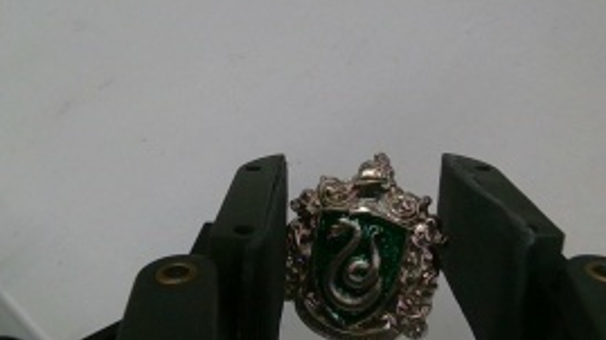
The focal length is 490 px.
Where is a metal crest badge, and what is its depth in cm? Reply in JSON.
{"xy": [366, 237], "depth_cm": 9.0}
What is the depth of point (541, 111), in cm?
19.8
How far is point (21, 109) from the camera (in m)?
0.21
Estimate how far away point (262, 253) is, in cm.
7.6
